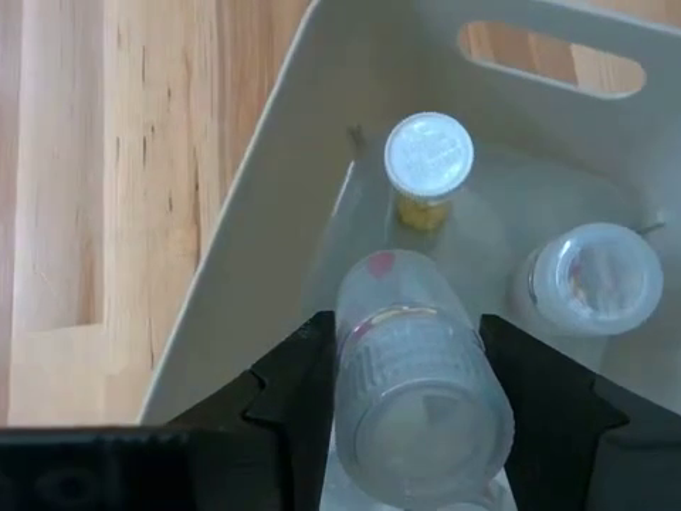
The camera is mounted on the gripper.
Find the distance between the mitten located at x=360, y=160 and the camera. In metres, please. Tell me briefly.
I don't see any mitten in this image.
At which pixel can you see a pill bottle, and how far away, in metres?
x=414, y=372, 0.072 meters
